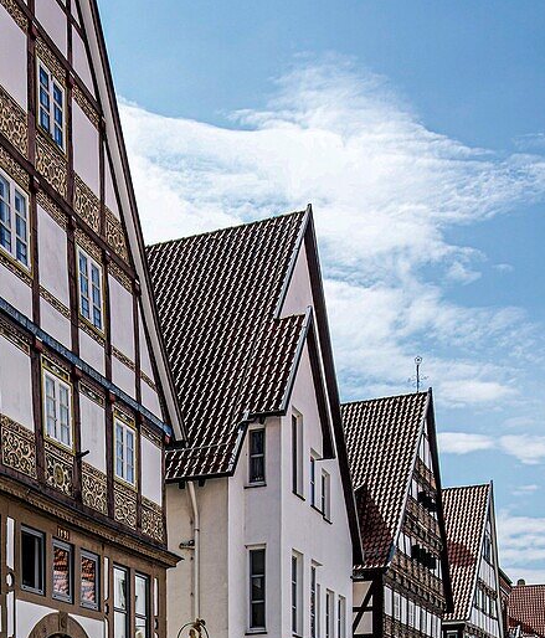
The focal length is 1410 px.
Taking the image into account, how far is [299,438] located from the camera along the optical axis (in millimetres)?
35301

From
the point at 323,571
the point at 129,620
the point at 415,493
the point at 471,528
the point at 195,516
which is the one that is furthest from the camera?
the point at 471,528

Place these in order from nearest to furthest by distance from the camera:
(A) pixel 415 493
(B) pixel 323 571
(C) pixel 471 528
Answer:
(B) pixel 323 571 → (A) pixel 415 493 → (C) pixel 471 528

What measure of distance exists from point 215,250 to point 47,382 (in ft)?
52.4

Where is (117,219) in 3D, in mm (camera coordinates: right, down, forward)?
(-2781, -1786, 25226)

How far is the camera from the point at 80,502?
2237 cm

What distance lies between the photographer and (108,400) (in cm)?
2423

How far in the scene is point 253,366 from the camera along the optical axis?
33104mm

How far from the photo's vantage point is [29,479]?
20.1 metres

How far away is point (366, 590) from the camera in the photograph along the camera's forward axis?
1779 inches

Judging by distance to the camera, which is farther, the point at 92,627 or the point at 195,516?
the point at 195,516

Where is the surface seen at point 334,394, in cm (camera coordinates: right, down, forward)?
(171, 208, 3881)

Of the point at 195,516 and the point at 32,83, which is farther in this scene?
the point at 195,516

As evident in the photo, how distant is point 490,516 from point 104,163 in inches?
1897

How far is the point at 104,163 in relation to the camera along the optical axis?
24692 mm

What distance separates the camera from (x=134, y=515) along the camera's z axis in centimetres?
2546

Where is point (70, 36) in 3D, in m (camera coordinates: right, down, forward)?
(-3.33, -4.65, 23.28)

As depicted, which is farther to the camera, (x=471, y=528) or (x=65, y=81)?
(x=471, y=528)

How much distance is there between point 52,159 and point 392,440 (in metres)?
30.0

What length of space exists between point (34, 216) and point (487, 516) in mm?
50001

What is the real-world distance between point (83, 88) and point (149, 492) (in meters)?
7.70

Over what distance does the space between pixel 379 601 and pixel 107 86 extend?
25.3 m

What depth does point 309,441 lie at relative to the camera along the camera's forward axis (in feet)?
120
